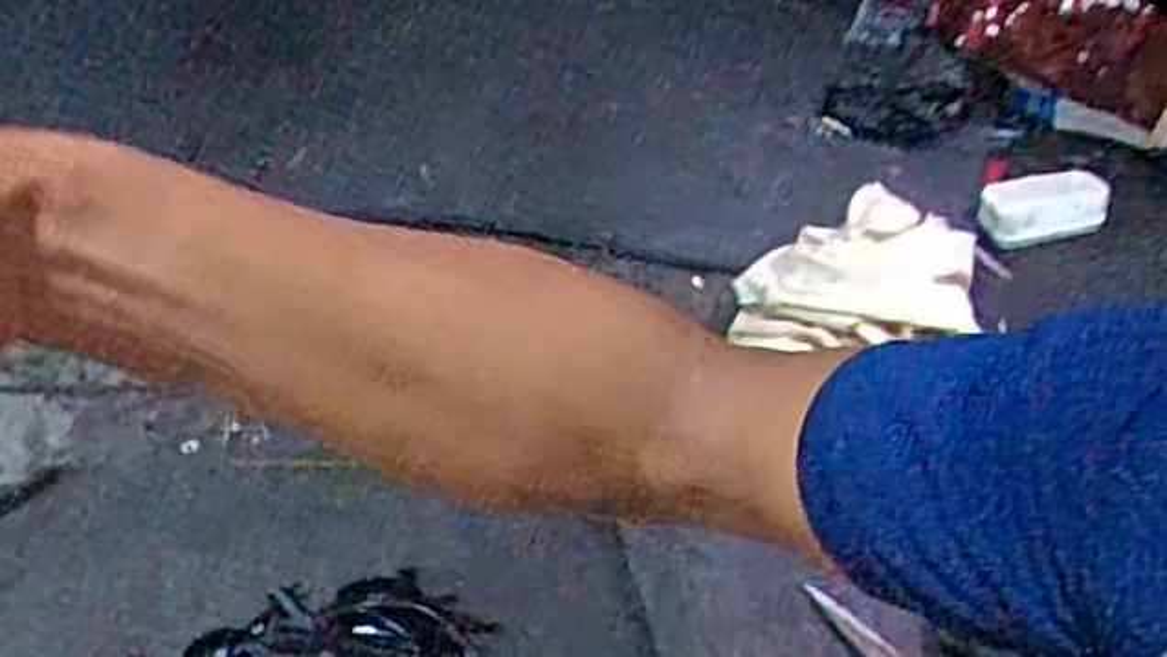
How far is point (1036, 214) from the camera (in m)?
1.299
